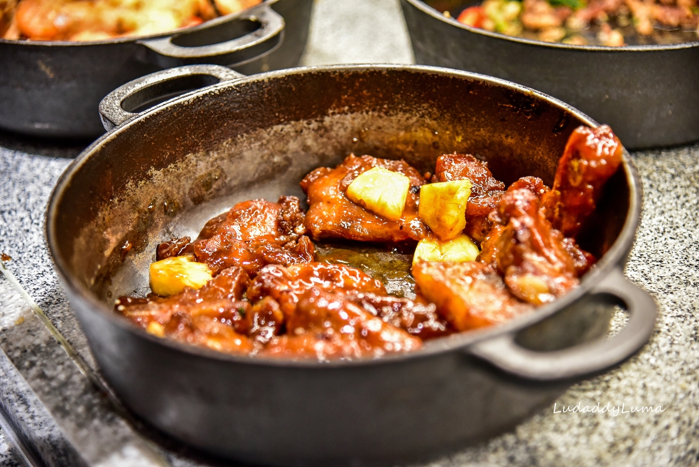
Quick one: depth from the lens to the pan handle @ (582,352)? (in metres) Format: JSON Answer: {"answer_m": 0.315}
